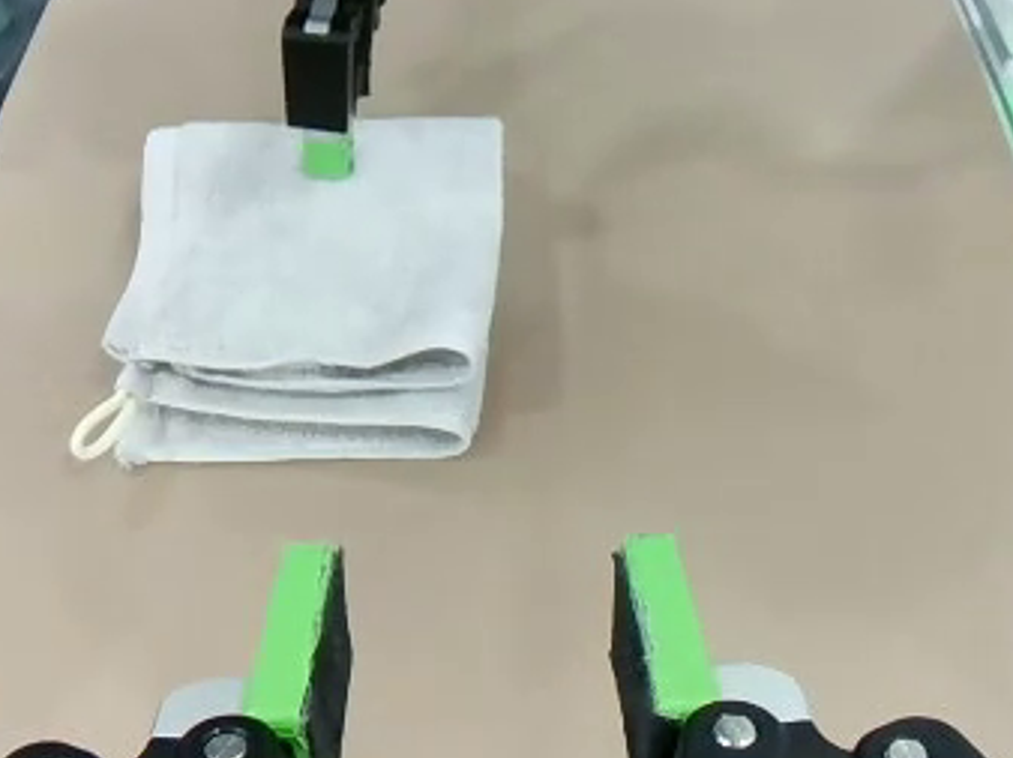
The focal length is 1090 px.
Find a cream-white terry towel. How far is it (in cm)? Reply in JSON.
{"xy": [298, 316], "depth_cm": 51.0}
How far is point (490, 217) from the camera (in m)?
0.52
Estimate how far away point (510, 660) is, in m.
0.42
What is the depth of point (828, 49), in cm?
62.2
